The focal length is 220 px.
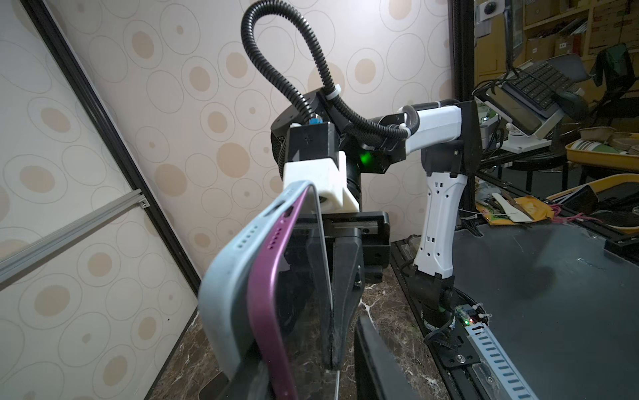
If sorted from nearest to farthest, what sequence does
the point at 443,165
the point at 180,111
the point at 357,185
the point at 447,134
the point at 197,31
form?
the point at 357,185 → the point at 447,134 → the point at 443,165 → the point at 197,31 → the point at 180,111

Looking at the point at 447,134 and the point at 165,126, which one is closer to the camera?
the point at 447,134

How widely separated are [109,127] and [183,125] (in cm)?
21.2

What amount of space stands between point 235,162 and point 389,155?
0.571 meters

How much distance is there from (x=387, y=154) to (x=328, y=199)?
16.4cm

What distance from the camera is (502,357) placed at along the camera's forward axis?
1.412 ft

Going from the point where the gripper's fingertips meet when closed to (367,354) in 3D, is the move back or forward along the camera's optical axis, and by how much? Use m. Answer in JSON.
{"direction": "back", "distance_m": 0.022}

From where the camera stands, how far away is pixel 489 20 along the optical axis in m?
0.551

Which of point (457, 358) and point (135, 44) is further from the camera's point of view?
point (135, 44)

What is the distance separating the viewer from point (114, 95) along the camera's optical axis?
65.2cm

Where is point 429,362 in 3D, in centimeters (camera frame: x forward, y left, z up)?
(46.3, -23.4, -31.4)

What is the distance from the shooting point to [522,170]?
119.7 centimetres

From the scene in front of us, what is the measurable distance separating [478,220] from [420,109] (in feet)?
1.990

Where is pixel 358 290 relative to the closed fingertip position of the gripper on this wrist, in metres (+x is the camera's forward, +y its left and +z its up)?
(0.098, -0.037, -0.022)

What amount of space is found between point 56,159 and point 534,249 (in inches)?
49.44

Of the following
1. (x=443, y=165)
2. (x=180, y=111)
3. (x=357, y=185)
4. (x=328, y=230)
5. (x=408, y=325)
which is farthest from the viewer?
(x=180, y=111)

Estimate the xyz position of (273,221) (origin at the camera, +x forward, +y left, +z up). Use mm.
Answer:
(84, 16, -8)

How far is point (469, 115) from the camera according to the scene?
387 mm

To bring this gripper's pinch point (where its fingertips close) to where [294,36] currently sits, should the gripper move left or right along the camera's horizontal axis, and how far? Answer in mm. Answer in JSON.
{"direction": "left", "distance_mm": 59}

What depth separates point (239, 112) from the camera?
666 mm

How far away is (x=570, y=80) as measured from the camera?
0.696m

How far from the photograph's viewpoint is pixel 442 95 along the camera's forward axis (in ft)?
2.124

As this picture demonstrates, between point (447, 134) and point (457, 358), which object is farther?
point (457, 358)

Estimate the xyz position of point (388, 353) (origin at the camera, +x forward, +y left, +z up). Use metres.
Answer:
(0.071, -0.023, -0.046)

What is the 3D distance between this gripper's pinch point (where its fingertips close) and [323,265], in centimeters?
4.4

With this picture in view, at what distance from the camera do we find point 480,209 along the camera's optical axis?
2.646 feet

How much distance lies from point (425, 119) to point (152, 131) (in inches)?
29.81
